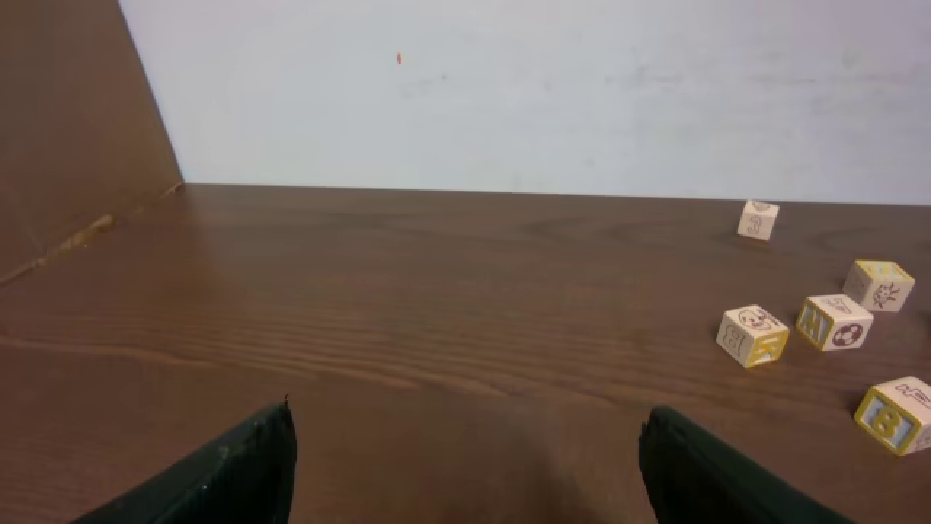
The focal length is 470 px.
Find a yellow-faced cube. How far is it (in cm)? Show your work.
Pixel: (751, 334)
Opposite edges: (725, 316), (778, 356)
Apparent span = √((778 - 725)² + (356 - 316)²) = 66 px
Actual span ≈ 4.5 cm
Distance from the camera = focal length · actual span / apparent span = 470 · 4.5 / 66 = 32.0 cm
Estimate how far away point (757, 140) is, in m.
0.528
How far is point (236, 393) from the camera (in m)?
0.331
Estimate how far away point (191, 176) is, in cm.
69.1
